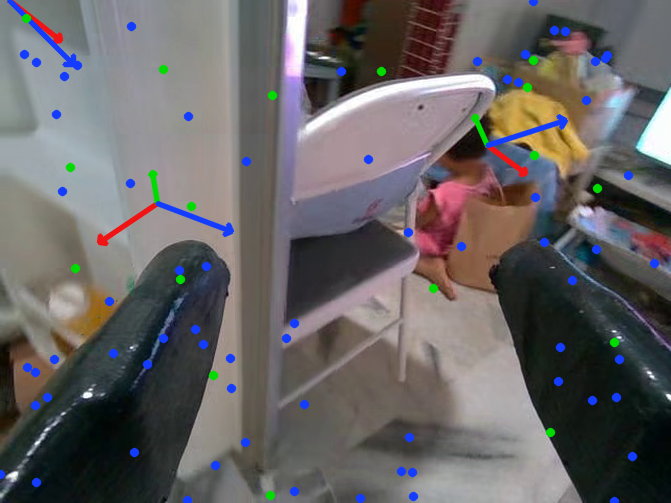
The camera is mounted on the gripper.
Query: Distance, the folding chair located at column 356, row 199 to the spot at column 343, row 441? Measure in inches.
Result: 20.3
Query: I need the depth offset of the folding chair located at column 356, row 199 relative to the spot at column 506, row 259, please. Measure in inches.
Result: 25.5
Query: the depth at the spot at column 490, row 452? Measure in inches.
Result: 36.6
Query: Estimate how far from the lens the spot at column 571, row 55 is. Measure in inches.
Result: 53.8
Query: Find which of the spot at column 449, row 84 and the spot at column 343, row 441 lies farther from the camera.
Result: spot at column 343, row 441
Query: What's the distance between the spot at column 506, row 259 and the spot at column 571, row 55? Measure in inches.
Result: 62.4
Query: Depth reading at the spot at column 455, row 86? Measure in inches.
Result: 23.8
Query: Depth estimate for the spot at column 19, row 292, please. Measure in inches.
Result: 22.4
